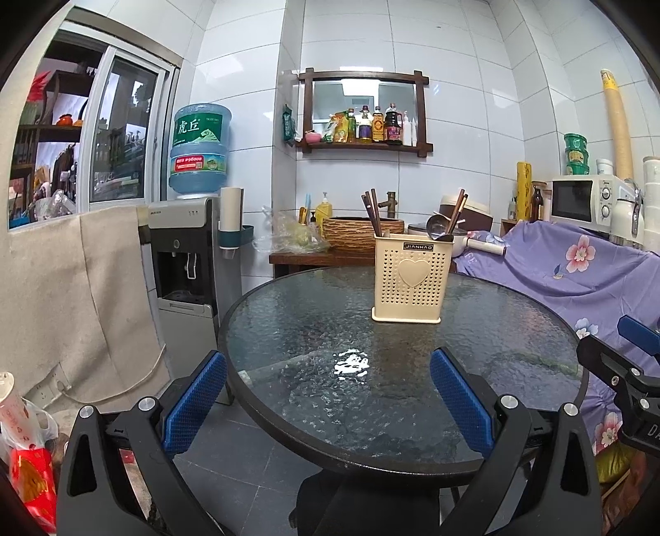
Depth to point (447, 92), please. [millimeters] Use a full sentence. The depth of point (447, 92) is 1120 mm.
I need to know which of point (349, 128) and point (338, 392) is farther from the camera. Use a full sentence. Between point (349, 128) and point (338, 392), the more distant from the lens is point (349, 128).
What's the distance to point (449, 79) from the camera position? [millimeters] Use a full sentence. The range from the camera to point (449, 79) is 1085 mm.
